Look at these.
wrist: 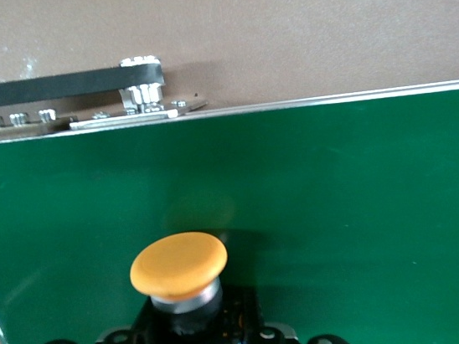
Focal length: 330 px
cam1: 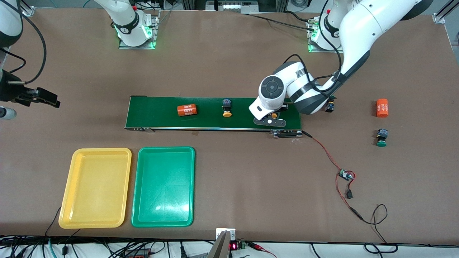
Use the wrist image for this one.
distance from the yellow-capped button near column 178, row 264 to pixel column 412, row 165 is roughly 3.9 inches
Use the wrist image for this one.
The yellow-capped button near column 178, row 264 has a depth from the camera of 5.1 inches.
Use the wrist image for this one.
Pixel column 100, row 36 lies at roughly 7.5 inches from the camera.
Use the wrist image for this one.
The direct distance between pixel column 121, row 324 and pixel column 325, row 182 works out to 5.1 inches.
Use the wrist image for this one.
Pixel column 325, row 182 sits 5.2 inches from the camera.
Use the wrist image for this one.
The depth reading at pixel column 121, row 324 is 6.6 inches.
